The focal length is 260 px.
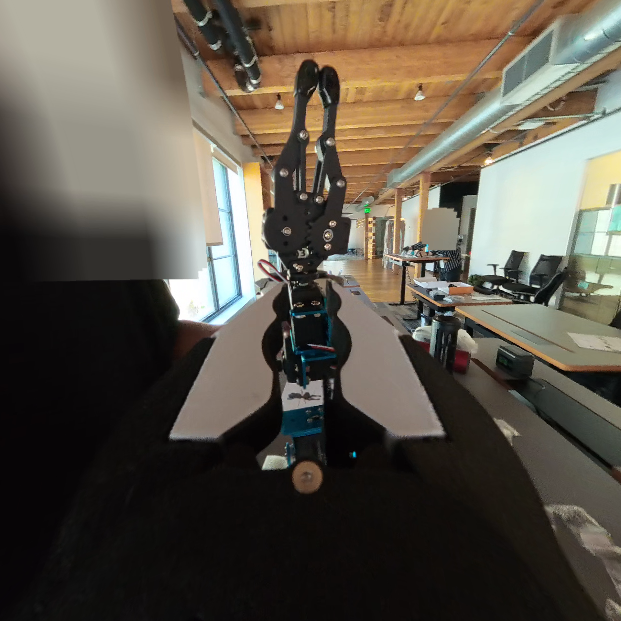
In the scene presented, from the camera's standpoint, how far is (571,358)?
1.384 metres

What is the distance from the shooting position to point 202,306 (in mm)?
3672

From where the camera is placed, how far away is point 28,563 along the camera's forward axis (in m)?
0.175

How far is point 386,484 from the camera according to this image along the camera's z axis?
5.0 centimetres

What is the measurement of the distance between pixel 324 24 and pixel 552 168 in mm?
4473

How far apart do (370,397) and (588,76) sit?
4.399 meters

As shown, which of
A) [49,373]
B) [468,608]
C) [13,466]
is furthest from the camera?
[49,373]

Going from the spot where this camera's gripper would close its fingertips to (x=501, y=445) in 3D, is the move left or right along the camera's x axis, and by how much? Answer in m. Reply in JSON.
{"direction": "right", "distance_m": 0.045}

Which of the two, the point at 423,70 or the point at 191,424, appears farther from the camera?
the point at 423,70

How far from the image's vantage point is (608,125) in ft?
11.823

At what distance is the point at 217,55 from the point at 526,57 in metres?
3.118

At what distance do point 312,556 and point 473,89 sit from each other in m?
5.459

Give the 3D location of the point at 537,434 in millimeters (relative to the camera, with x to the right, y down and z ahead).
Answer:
(411, 225, 472)

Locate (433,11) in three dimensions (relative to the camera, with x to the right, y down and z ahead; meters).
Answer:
(1.154, -2.808, 2.444)

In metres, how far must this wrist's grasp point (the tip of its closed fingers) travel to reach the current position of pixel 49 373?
0.233

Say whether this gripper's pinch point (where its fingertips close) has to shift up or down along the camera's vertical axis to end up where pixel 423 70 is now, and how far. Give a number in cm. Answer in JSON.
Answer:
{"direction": "up", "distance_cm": 268.0}

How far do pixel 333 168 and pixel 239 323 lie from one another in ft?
0.318

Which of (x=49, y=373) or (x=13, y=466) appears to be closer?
(x=13, y=466)

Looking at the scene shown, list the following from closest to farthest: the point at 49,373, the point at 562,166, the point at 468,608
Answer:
the point at 468,608 → the point at 49,373 → the point at 562,166

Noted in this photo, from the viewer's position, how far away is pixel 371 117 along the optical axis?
4069mm

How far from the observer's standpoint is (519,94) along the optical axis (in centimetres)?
262.9

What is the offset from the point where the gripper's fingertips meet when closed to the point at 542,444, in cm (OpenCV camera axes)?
(40.4, 24.8, 30.0)

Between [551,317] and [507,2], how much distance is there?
2890 millimetres

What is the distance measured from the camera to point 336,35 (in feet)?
8.777

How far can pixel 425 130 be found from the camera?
458.3cm

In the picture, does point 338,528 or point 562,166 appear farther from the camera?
point 562,166

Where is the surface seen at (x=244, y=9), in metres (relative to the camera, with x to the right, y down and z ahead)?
(-0.593, -2.687, 2.326)
